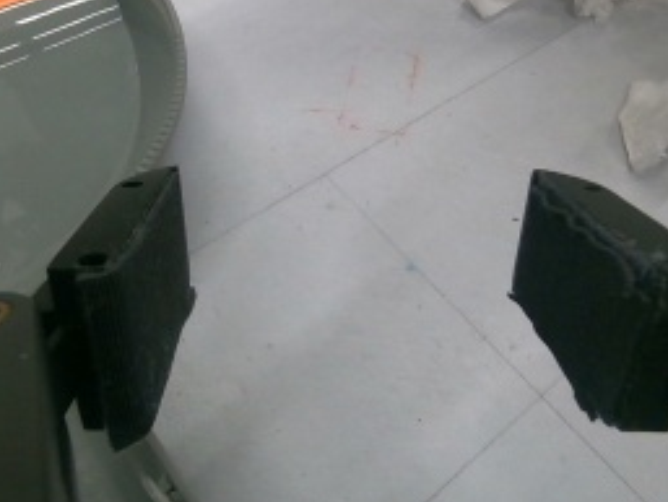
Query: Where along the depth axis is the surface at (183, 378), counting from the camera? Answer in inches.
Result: Around 5.8 in.
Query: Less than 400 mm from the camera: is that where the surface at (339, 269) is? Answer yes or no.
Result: Yes.
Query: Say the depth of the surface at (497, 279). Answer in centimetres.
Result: Around 17.0 cm.
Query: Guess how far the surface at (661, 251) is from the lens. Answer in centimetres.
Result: Around 8.0 cm.
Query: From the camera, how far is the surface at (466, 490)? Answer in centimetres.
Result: Around 13.8 cm.
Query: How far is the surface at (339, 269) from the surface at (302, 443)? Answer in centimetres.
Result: Around 5.2 cm.
